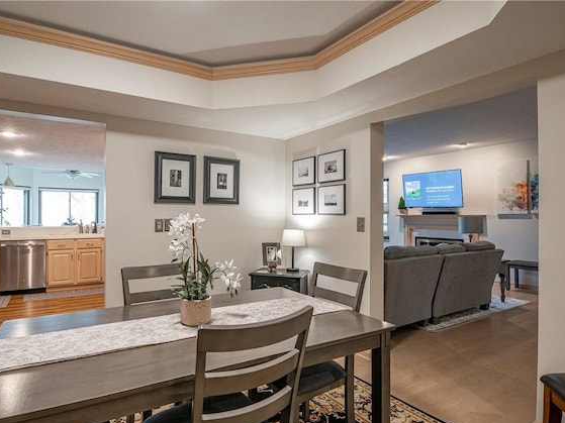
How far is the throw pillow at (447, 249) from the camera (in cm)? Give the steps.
Opposite edges: (434, 248), (463, 246)
Real size ≈ 32.5 cm
Size in pixels = √((463 − 434)² + (248 − 246)²) = 29 px
Focal length ≈ 340 px
Distance from the camera = focal length × real size ÷ size in pixels = 340 × 32.5 ÷ 29 = 381.0 cm
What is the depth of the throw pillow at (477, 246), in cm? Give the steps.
Opposite edges: (464, 247), (494, 244)
Real size ≈ 36.1 cm
Size in pixels = √((494 − 464)² + (247 − 244)²) = 30 px
Distance from the camera = focal length × real size ÷ size in pixels = 340 × 36.1 ÷ 30 = 409.1 cm
